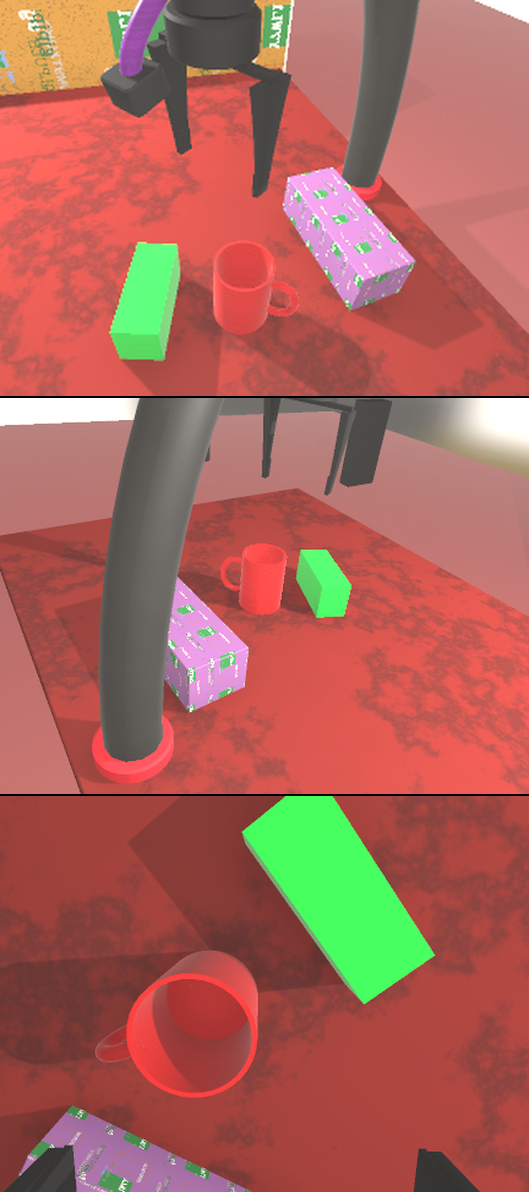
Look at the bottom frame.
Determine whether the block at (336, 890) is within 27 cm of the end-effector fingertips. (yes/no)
yes

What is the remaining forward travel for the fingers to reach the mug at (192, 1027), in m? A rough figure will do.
0.22 m forward.

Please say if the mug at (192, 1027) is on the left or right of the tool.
Left, judging by the image.

